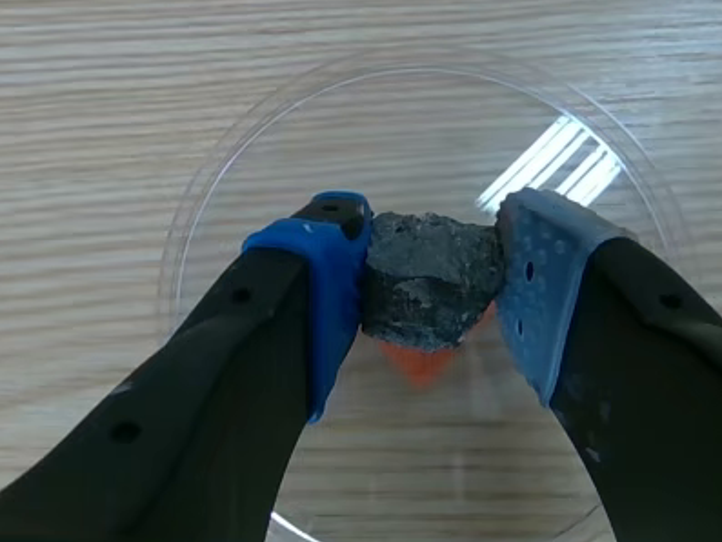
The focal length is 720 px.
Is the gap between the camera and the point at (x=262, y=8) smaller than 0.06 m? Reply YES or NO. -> NO
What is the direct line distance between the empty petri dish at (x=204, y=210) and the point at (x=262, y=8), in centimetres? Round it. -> roughly 4 cm
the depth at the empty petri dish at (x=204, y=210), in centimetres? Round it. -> roughly 14 cm
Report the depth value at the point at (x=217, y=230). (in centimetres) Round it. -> roughly 14 cm
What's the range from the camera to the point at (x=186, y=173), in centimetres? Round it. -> roughly 14 cm
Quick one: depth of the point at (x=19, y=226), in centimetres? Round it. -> roughly 14 cm
